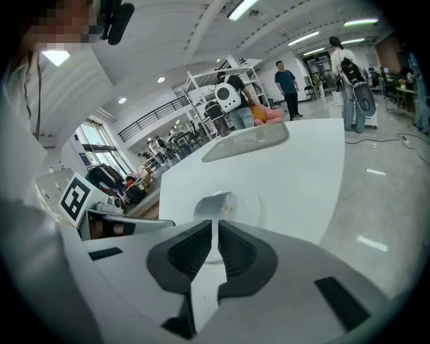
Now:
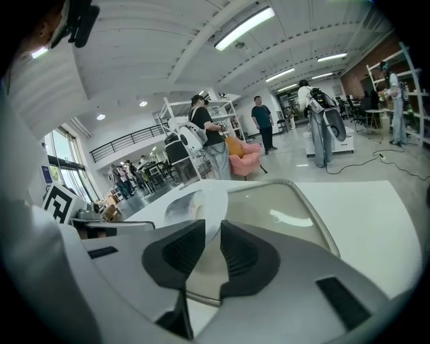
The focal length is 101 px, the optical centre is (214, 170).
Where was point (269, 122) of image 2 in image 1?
[293, 88]
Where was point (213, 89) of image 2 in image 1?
[232, 55]
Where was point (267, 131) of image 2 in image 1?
[292, 97]
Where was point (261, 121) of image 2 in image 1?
[285, 87]
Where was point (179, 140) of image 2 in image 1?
[215, 104]
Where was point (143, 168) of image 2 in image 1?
[172, 139]
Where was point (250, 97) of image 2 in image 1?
[273, 61]
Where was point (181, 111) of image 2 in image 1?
[204, 82]
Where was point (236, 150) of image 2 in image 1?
[259, 115]
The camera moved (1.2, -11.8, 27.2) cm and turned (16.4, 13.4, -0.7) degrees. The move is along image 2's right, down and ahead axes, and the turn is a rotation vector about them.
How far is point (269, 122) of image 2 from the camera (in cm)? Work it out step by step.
Same point in image 1: (293, 88)
Lens distortion: too large to triangulate
Depth ≈ 259.5 cm
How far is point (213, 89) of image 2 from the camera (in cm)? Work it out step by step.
Same point in image 1: (232, 55)
Lens distortion: too large to triangulate
Depth ≈ 293.5 cm
